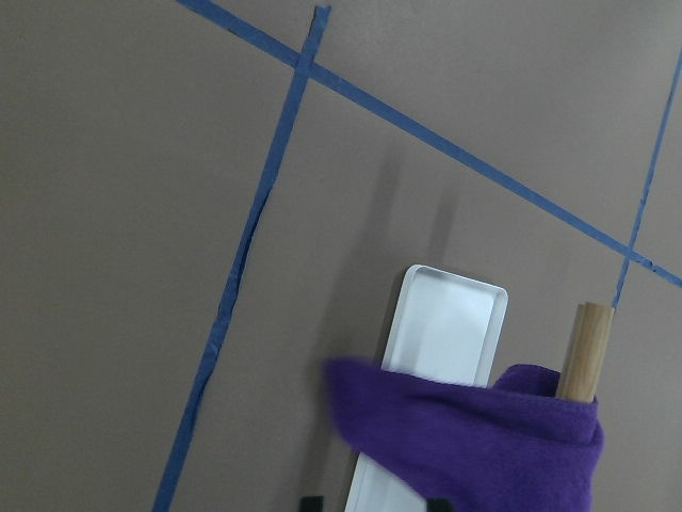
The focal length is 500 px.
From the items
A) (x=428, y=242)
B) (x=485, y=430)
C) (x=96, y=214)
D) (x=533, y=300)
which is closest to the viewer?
(x=96, y=214)

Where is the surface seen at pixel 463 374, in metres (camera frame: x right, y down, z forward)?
(0.100, 0.095, 0.408)

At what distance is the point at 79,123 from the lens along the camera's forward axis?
0.821 feet

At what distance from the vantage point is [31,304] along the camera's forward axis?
249 mm

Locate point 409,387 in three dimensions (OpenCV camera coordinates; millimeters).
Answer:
(46, 86, 332)

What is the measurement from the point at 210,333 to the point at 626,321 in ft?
1.478

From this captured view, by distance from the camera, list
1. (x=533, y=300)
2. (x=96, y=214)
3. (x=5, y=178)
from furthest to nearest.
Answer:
(x=533, y=300)
(x=96, y=214)
(x=5, y=178)

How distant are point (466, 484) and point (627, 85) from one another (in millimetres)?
409

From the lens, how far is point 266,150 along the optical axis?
30.2cm

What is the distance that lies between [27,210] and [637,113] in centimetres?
53.3

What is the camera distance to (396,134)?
35.0 centimetres

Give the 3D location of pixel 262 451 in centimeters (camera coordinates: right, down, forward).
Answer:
(-5.2, 12.7, 32.6)

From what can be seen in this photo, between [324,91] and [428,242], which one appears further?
[428,242]

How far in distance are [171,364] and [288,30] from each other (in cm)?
21.1

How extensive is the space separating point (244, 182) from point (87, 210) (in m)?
0.086

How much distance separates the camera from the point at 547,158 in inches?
17.12

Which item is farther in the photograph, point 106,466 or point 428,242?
point 428,242

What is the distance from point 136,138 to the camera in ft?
0.868

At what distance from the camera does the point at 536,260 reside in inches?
17.48

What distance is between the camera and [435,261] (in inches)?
15.06

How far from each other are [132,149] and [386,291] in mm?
192

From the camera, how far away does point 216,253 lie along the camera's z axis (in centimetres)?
29.4

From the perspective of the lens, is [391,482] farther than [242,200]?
Yes
